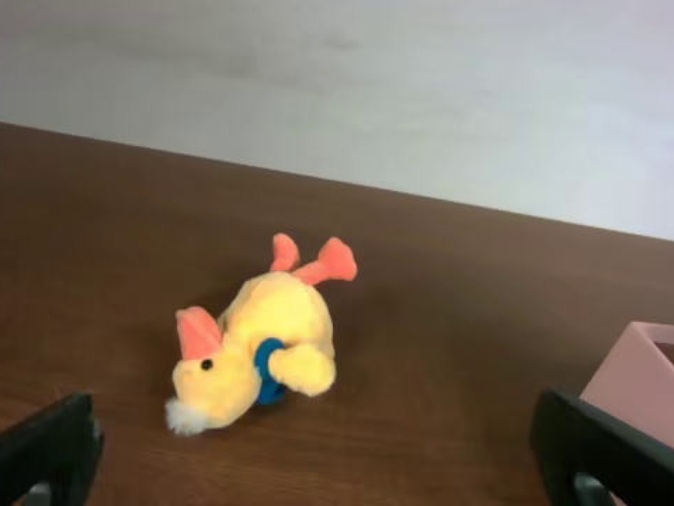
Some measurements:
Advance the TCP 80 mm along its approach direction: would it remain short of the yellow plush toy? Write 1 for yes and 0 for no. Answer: 1
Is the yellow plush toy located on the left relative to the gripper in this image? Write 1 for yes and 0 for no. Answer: 1
